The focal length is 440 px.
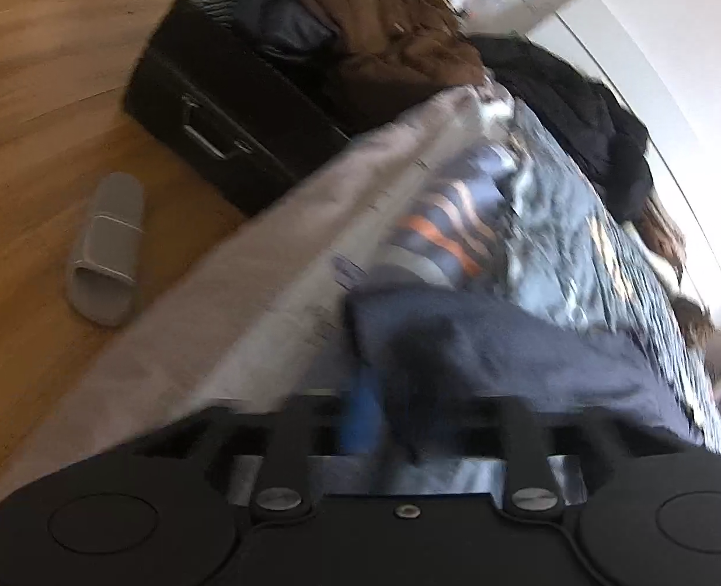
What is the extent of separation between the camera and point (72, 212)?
57.5cm

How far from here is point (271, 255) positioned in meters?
0.220

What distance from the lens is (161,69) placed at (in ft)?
2.128

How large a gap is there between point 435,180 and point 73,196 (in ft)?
1.907

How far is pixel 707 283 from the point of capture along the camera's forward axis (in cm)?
159.1

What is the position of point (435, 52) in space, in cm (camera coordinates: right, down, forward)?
(13.5, -45.6, 73.5)

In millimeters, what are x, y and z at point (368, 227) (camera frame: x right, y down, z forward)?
(5, -42, 277)

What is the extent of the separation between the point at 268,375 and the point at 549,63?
56.89 inches

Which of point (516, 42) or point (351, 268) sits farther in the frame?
point (516, 42)

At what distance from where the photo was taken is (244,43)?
0.605 metres

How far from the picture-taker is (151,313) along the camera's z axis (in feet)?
0.577

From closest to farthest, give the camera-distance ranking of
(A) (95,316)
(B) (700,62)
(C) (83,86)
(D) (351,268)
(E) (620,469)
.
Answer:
(E) (620,469) → (D) (351,268) → (A) (95,316) → (C) (83,86) → (B) (700,62)

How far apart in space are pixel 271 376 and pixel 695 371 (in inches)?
60.69

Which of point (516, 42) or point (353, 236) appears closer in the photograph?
point (353, 236)

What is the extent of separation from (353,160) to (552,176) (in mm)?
470

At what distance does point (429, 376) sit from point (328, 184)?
0.163 m

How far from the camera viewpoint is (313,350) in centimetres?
19.5

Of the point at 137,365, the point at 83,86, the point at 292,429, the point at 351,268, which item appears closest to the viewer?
the point at 292,429

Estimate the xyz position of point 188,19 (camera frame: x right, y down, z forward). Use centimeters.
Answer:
(-29.9, -44.3, 58.2)

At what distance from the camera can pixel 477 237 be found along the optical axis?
32.5 centimetres

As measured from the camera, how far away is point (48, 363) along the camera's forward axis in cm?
45.8

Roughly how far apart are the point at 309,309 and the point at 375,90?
0.558 metres
